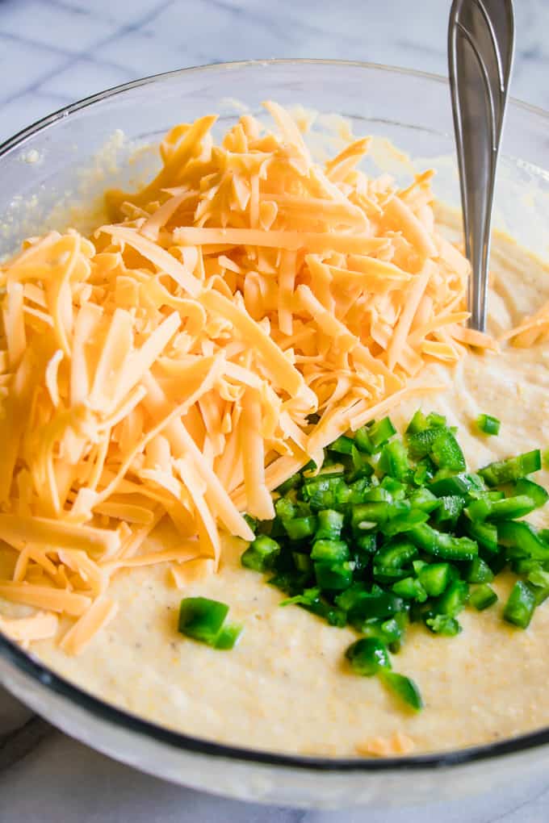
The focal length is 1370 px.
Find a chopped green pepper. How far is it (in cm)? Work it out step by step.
Position in the image: (512, 468)
Opposite edges: (482, 478), (541, 457)
Apparent size = sqrt((541 - 482)^2 + (478 - 457)^2) = 63 px
Physical size: about 1.7 cm
Depth = focal length * physical size / apparent size = 1370 * 1.7 / 63 = 37.0 cm
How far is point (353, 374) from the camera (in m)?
0.379
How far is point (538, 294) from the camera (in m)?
0.437
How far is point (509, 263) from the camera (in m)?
0.445
